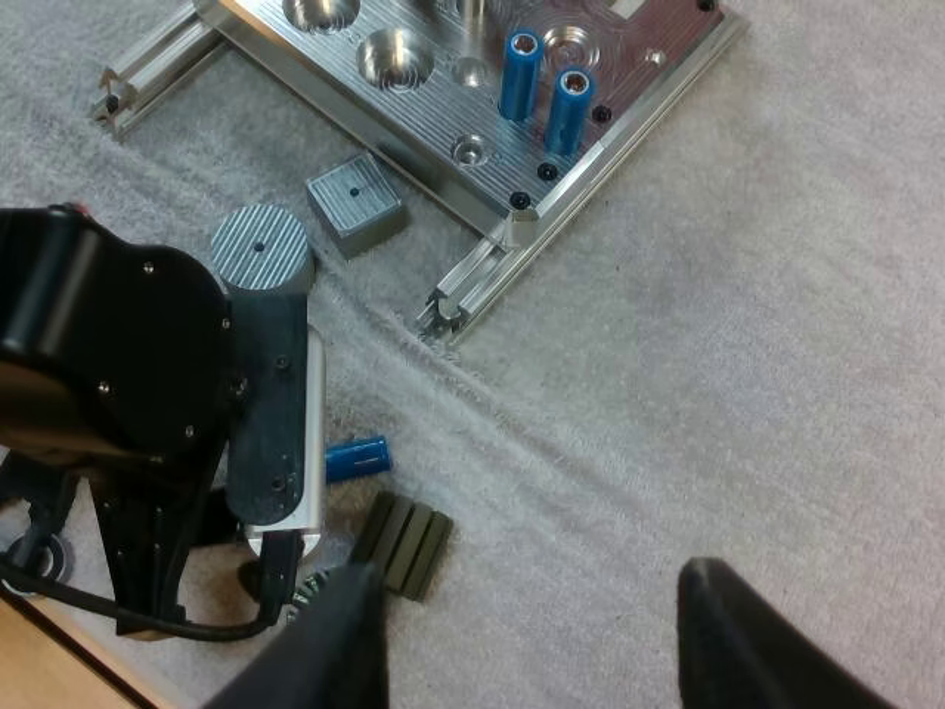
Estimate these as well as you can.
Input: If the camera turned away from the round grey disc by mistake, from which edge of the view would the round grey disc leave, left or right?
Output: Left
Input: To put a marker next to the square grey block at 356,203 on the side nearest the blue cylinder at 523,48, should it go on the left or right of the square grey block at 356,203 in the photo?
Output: Right
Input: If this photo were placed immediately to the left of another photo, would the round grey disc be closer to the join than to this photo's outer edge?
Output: No
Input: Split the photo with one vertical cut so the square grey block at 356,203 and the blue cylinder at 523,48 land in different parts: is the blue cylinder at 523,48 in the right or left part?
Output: Right
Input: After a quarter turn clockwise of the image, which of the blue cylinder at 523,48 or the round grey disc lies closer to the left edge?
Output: The round grey disc
